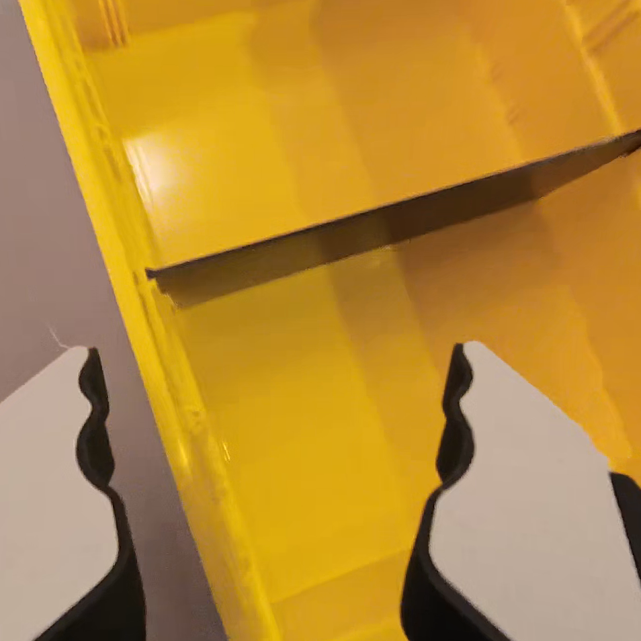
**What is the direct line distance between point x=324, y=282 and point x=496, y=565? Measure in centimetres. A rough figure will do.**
~19 cm

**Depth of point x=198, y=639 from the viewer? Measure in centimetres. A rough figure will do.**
~21 cm

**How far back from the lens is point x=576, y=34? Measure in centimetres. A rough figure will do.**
~25 cm

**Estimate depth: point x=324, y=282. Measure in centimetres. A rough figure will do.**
~25 cm

